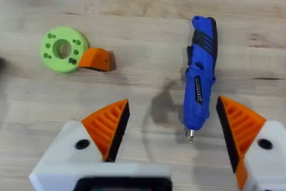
[request] Please estimate the real-world length of the screwdriver @ [200, 74], taking its longest visible dimension. Measure in millimetres.
[reply] Probably 200 millimeters.
[request] Let's figure out how wide the screwdriver @ [200, 74] is. Measure in millimetres.
[reply] Somewhere near 55 millimeters.
